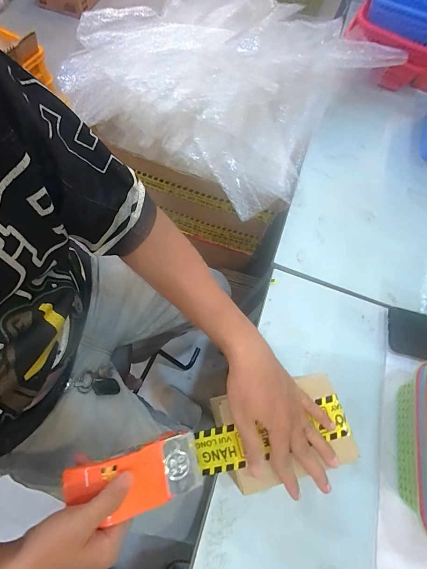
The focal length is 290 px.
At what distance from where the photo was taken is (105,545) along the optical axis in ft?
0.976

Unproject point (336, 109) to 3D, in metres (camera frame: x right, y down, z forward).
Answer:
(0.306, -0.450, 0.753)

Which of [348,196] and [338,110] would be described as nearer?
[348,196]

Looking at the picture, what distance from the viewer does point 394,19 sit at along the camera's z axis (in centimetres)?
67.2

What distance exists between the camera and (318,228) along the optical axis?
628 mm

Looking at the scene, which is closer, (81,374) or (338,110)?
(81,374)

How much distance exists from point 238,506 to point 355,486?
17.4 centimetres

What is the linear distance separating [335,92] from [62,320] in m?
0.833

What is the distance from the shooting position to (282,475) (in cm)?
36.5

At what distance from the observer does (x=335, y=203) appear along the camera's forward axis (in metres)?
0.651

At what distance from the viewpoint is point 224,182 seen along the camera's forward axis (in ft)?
1.964

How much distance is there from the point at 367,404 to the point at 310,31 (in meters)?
0.728

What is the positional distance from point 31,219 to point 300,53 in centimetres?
66.8

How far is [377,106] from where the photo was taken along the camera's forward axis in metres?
0.792

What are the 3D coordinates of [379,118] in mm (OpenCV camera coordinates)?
(416, -430, 774)

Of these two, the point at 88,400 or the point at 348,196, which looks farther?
the point at 348,196

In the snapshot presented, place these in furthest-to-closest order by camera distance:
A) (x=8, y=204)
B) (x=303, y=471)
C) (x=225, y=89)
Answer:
1. (x=225, y=89)
2. (x=303, y=471)
3. (x=8, y=204)

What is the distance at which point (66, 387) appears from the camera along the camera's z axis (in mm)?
443

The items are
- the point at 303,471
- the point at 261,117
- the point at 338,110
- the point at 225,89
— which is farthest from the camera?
the point at 338,110

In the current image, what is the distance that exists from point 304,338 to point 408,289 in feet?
0.764

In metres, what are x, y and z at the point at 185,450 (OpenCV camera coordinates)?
(-0.037, 0.194, 0.365)

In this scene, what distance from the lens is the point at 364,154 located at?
0.714 m

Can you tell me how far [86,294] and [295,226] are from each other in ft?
1.381
